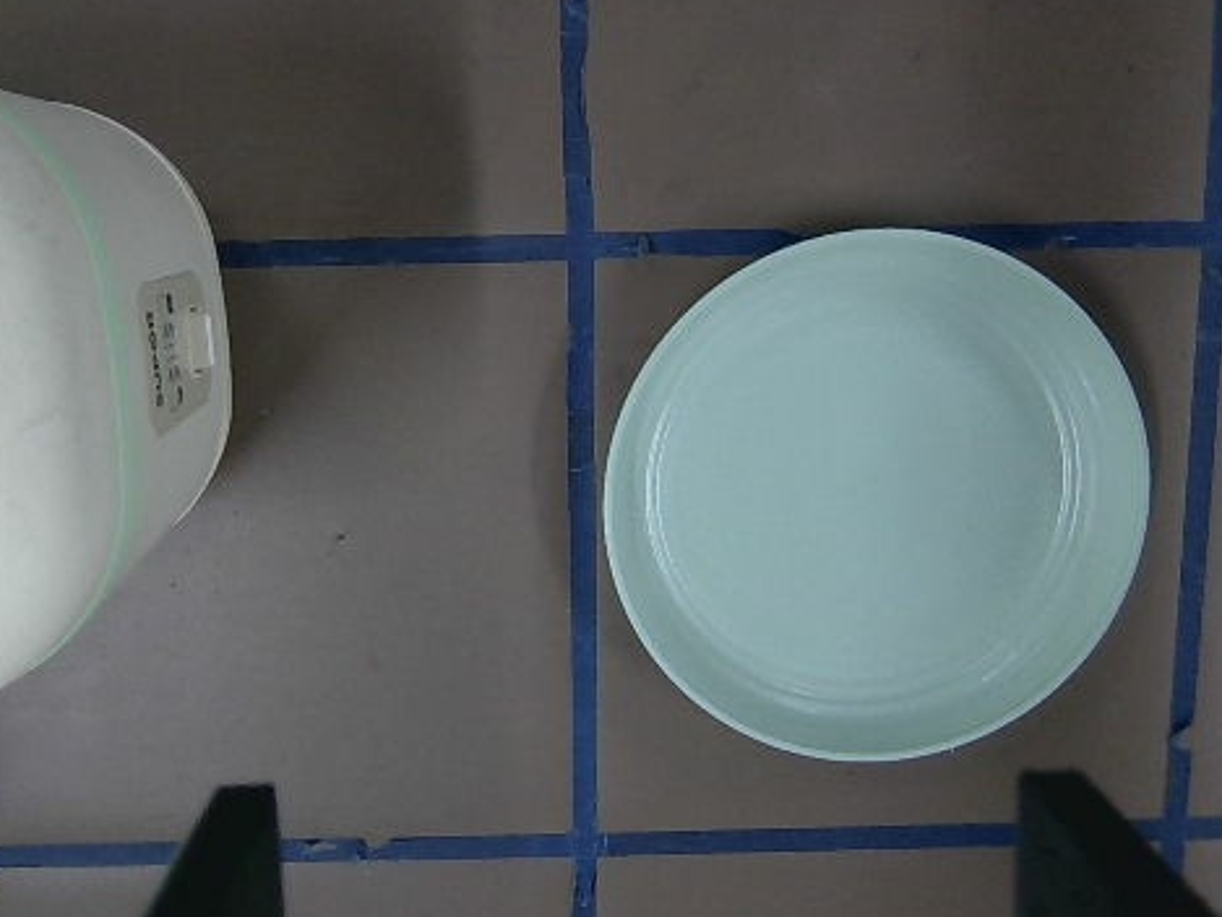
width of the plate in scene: 0.20 m
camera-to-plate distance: 0.46 m
